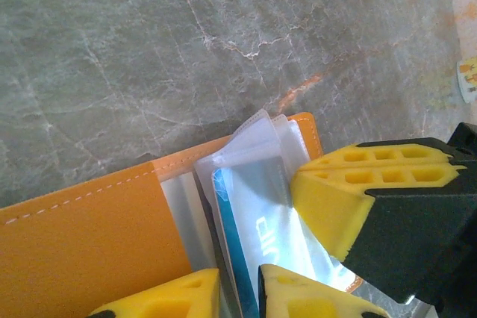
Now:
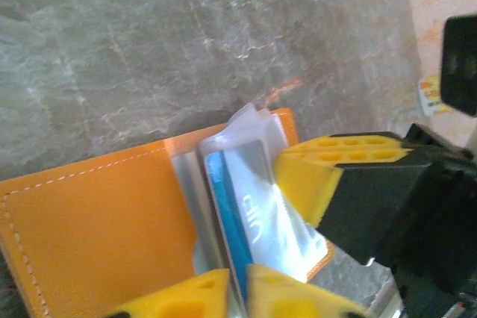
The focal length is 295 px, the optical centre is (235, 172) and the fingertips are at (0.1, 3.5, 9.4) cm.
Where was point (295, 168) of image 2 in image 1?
[315, 192]
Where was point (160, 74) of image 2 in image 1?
[149, 85]
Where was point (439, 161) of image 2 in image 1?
out of view
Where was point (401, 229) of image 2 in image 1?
[449, 265]
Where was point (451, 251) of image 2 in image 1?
out of view
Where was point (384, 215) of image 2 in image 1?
[428, 250]
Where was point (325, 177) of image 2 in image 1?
[353, 206]
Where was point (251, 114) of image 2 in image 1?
[263, 124]
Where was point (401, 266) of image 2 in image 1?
[449, 306]
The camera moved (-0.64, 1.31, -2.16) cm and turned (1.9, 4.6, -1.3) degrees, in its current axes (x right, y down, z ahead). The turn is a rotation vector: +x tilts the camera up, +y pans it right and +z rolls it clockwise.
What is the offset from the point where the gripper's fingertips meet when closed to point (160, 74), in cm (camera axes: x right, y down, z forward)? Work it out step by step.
Match in image 1: (149, 85)
Lens distortion: small
With the camera's turn undone = (149, 85) rotated by (-1.9, -4.6, 1.3) degrees = (126, 91)
Shift in x = 126 - 160 = -34 px
Pixels from centre = 126 - 235 = -109 px
Depth = (focal length * move right - pixels from centre * move ahead) / shift = (295 * (-0.64) - (-109) * (-2.16)) / (-34) = (-188.8 - 235.44) / (-34) = -424.24 / (-34) = 12.5 cm
Right of the camera = (x - centre x) * depth / focal length = (160 - 235) * 12.5 / 295 = -3.2 cm
Down from the camera = (y - centre y) * depth / focal length = (74 - 172) * 12.5 / 295 = -4.2 cm
Offset = (right, down, depth) - fingertips = (-3.2, -4.2, 12.5) - (0.1, 3.5, 9.4) = (-3.3, -7.7, 3.1) cm
Between the fingers? no
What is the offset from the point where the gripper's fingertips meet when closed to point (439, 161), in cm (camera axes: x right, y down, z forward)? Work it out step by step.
Match in image 1: out of view, so can't triangulate
Depth ~ 12.5 cm
Right of the camera ~ 8.8 cm
Down from the camera ~ -0.5 cm
Offset = (right, down, depth) - fingertips = (8.8, -0.5, 12.5) - (0.1, 3.5, 9.4) = (8.7, -4.0, 3.1) cm
Between the fingers? no
